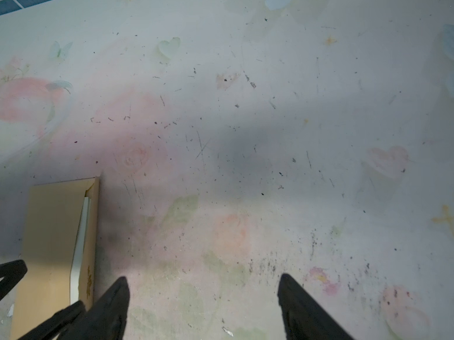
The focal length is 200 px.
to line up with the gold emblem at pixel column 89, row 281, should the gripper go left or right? left
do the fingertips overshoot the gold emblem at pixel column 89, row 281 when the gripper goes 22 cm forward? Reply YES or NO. YES
